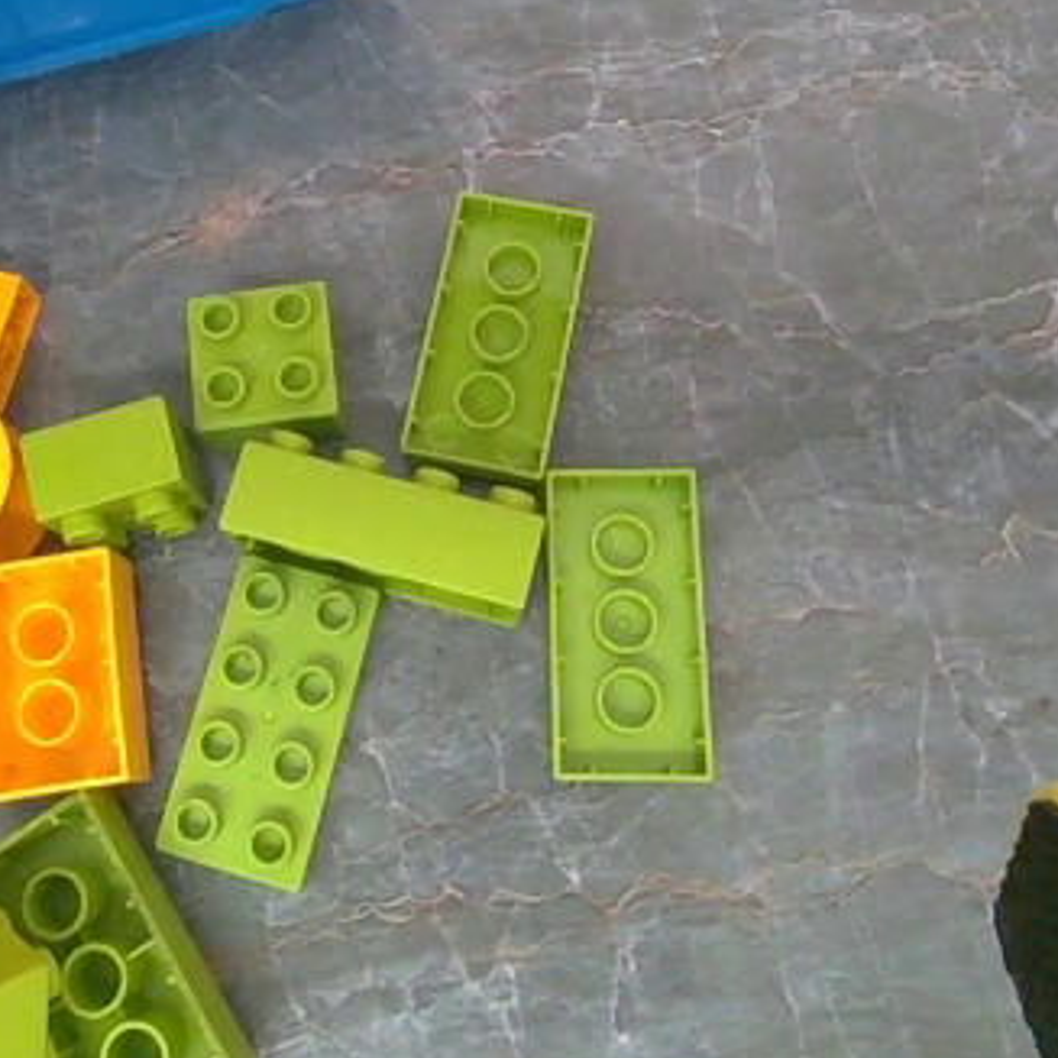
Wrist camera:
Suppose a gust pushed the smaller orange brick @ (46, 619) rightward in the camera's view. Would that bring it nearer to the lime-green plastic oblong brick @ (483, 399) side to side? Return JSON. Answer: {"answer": "yes"}
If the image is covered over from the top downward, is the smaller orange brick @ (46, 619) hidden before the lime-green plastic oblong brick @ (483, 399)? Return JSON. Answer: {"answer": "no"}
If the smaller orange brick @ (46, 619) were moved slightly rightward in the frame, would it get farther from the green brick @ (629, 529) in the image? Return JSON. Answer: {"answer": "no"}
